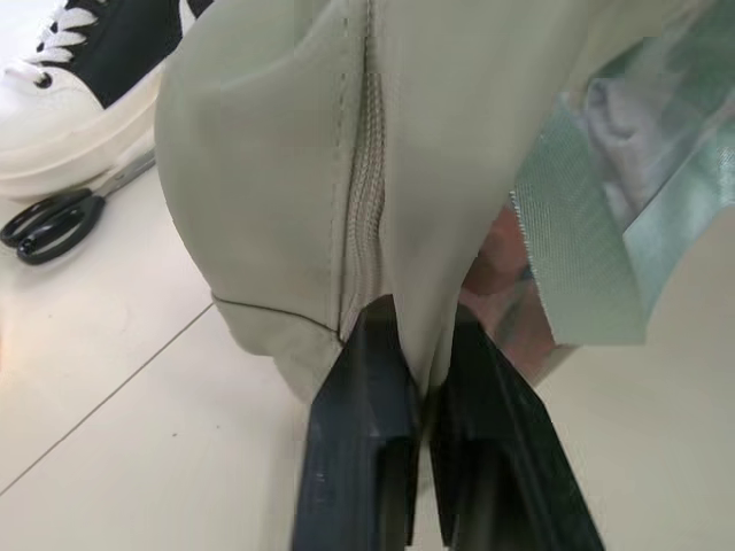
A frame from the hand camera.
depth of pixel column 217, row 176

9cm

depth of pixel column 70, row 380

23cm

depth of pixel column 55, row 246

28cm

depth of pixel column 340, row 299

11cm

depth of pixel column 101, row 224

29cm

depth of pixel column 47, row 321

25cm

